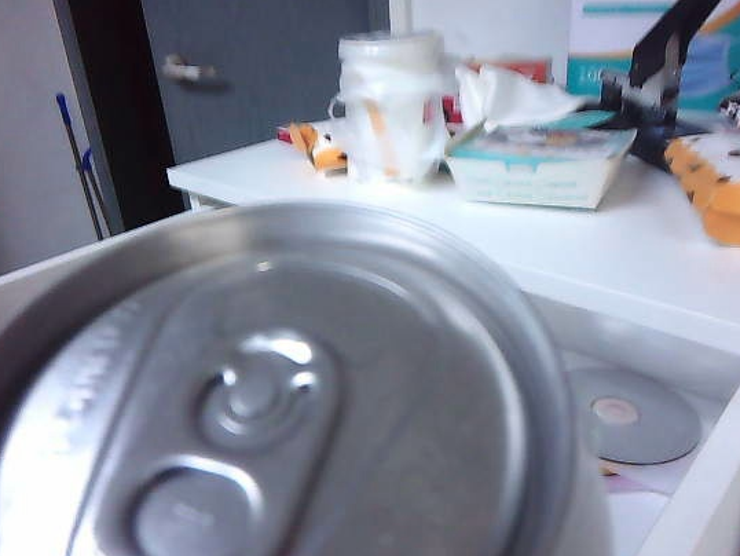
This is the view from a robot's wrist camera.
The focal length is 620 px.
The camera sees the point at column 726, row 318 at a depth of 0.320m.
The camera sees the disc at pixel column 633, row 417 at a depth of 0.472m.
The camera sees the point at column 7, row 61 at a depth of 1.853m.
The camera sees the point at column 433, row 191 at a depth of 0.533m.
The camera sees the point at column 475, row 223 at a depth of 0.462m.
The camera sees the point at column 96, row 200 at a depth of 2.096m.
